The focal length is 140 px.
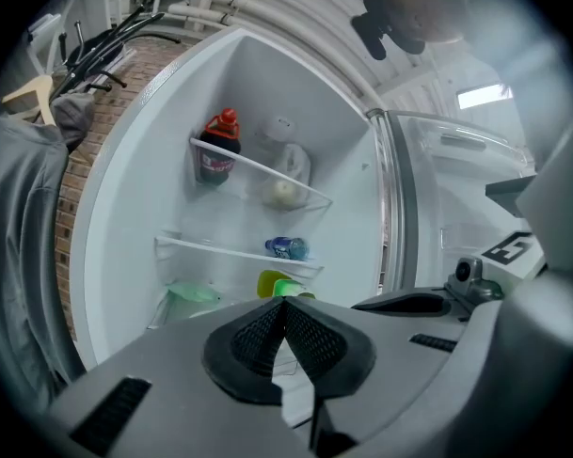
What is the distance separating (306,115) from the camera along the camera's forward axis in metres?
0.340

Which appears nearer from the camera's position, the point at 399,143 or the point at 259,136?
the point at 399,143

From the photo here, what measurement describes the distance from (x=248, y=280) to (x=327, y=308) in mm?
513

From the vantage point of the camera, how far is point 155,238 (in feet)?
0.645

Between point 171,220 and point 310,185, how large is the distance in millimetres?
460

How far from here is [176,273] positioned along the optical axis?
1.330 ft

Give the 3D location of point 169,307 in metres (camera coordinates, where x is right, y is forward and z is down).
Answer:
(-0.307, 0.286, 0.209)

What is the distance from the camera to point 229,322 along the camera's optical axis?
0.065 meters

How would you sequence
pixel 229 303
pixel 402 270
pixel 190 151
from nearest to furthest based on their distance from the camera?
pixel 402 270 → pixel 190 151 → pixel 229 303

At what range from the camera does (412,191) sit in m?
0.237

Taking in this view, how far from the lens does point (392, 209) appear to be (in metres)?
0.267

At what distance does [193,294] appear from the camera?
0.334 m

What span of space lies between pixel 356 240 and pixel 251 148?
0.498m

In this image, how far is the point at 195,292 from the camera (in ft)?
1.110

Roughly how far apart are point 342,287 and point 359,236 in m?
0.135

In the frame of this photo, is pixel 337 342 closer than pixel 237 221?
Yes

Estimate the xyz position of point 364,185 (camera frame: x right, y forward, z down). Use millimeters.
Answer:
(206, 339, -114)

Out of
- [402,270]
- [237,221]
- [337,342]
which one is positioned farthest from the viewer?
[237,221]

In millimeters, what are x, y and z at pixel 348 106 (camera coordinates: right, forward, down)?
(167, 290, -326)

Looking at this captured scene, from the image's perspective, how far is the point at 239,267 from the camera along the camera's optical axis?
0.528 meters

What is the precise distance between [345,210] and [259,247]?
36.7 cm

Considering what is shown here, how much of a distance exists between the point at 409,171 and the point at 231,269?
0.619 metres

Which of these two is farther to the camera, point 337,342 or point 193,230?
point 193,230
